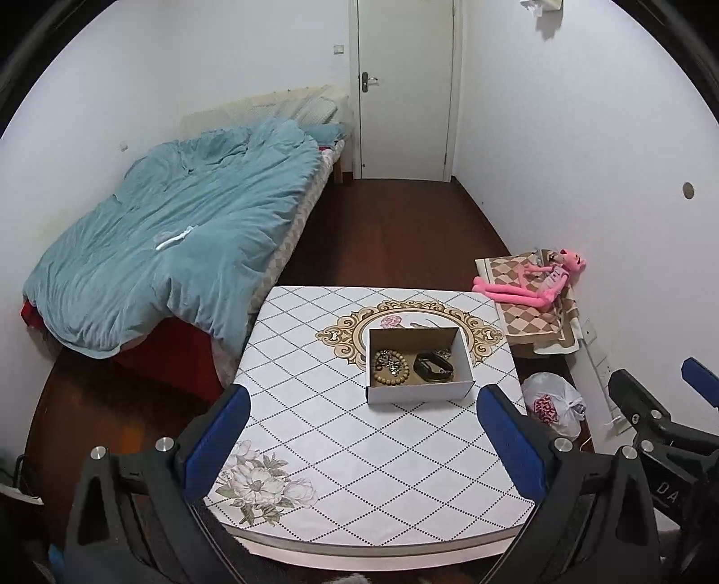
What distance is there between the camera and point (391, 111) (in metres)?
1.962

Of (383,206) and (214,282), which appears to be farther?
(383,206)

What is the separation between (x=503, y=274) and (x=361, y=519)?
41.62 inches

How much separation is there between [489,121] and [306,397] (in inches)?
77.96

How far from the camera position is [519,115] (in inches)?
41.59

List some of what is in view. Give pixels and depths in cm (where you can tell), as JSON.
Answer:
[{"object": "white plastic bag", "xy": [553, 404], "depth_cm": 69.0}, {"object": "blue duvet", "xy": [180, 234], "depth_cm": 55.4}, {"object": "dark bracelet", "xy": [432, 366]}, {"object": "pink plush toy", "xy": [535, 281], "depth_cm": 102.5}, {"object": "open white cardboard box", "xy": [418, 393], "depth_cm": 44.5}, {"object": "tan bead bracelet", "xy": [392, 369]}]

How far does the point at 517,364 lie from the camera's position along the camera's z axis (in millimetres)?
990

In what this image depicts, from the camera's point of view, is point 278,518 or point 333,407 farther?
point 333,407

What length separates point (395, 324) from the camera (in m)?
0.606

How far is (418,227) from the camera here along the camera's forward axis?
1.795 metres

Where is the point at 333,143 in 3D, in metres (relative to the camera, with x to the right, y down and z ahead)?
(-0.205, -1.151, 1.715)

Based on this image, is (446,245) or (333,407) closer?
(333,407)

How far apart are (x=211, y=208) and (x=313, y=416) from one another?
784 mm

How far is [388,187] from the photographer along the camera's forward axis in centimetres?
230.8

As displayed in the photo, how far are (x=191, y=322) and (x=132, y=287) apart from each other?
0.700ft

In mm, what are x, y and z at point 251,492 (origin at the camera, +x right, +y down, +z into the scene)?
(-181, 306, 350)

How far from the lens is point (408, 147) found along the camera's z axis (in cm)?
220.6

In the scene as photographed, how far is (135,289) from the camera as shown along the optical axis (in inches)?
18.87
